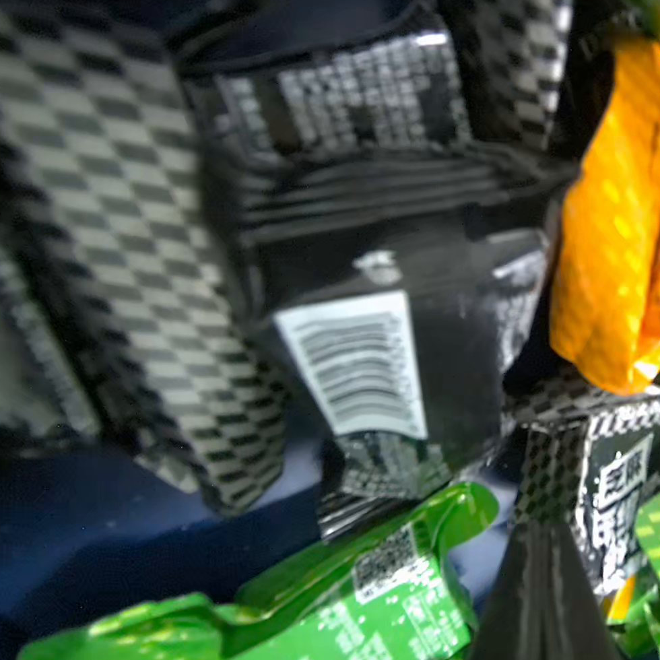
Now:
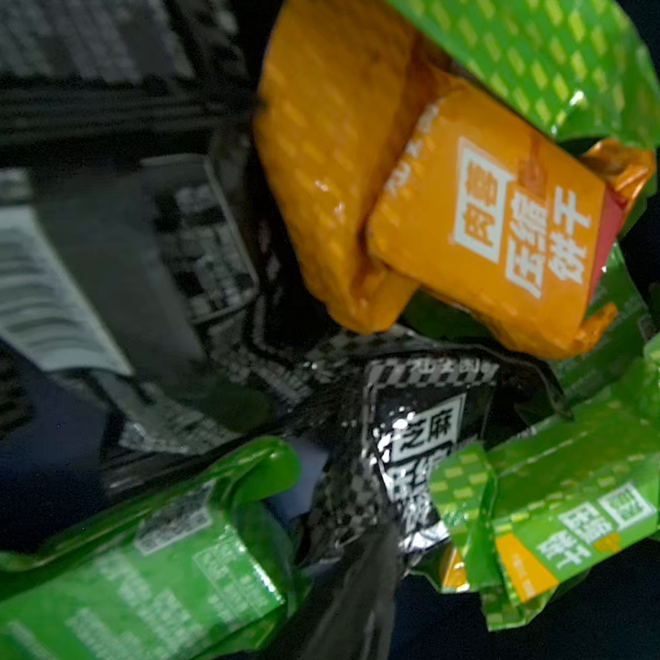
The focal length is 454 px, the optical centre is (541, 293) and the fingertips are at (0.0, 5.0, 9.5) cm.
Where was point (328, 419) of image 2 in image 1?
[502, 455]
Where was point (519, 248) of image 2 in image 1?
out of view
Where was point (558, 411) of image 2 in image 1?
out of view
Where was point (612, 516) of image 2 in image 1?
out of view
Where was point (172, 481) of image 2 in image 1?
[374, 524]
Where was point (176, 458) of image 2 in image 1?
[384, 504]
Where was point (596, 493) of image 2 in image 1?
out of view
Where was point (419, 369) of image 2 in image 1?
[622, 416]
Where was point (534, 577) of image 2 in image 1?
out of view
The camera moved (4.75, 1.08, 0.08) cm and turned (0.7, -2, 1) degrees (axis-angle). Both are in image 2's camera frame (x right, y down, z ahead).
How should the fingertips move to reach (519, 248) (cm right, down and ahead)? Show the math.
Same point in image 1: out of view, so can't triangulate
Estimated depth ≈ 7.7 cm
Right of the camera = (x − centre x) × depth ÷ focal length = (519 − 541) × 7.7 ÷ 454 = -0.4 cm
Down from the camera = (y − centre y) × depth ÷ focal length = (248 − 293) × 7.7 ÷ 454 = -0.8 cm
From the fingertips = (right, down, depth) − fingertips = (-0.4, -0.8, 7.7) − (0.0, 5.0, 9.5) = (-0.4, -5.8, -1.8) cm
Would closing now pinch that exact spot? no
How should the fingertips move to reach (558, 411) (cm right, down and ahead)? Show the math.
Same point in image 1: out of view, so can't triangulate
Estimated depth ≈ 11.0 cm
Right of the camera ≈ 0.4 cm
Down from the camera ≈ 2.7 cm
From the fingertips = (right, down, depth) − fingertips = (0.4, 2.7, 11.0) − (0.0, 5.0, 9.5) = (0.4, -2.3, 1.5) cm
Would closing now pinch that exact spot? no
